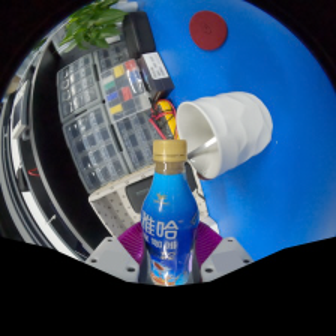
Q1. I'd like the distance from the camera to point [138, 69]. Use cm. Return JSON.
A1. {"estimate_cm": 31.8}

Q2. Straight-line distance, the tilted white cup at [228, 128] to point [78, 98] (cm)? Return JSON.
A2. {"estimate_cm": 49.8}

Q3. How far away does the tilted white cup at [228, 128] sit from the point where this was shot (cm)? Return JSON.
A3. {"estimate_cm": 9.3}

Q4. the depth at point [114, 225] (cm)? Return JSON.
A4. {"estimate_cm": 41.1}

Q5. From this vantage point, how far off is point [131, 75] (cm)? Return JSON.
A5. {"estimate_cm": 32.1}

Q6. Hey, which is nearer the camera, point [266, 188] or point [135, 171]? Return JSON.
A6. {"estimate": "point [266, 188]"}

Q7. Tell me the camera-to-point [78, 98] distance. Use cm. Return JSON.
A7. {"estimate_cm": 33.7}

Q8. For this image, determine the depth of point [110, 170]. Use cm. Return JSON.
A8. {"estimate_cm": 42.5}

